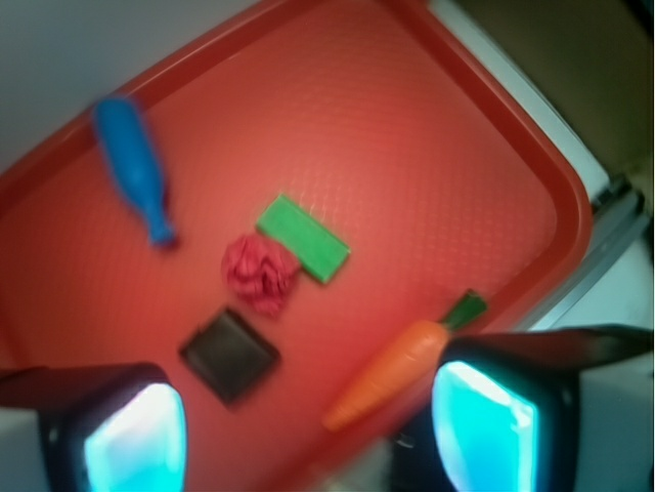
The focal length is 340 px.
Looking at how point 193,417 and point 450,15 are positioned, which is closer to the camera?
point 193,417

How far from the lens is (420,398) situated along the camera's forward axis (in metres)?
0.202

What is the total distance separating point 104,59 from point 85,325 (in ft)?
0.614

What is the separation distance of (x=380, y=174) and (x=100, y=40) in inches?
8.43

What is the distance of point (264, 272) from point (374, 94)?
0.525ft

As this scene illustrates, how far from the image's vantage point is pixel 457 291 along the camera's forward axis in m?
0.227

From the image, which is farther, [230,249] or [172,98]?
[172,98]

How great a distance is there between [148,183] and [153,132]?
2.15 inches

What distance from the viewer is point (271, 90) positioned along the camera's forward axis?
0.832ft

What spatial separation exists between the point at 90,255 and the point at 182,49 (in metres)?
0.169

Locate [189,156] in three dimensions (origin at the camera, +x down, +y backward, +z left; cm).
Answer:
(-6.9, -24.5, 8.9)

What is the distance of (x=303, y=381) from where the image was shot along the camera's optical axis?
0.217 meters

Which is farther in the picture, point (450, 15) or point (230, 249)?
point (450, 15)

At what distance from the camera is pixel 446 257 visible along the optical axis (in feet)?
0.759

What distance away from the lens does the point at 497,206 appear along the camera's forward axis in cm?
23.8

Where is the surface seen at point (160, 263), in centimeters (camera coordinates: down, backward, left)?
(0.9, -23.2, 10.5)

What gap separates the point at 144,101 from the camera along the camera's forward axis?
0.817ft

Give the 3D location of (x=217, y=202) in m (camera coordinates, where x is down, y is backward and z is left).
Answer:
(-0.034, -0.239, 0.066)

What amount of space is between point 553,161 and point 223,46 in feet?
0.859

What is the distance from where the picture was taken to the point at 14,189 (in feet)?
0.766

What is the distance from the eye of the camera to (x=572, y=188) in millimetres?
232
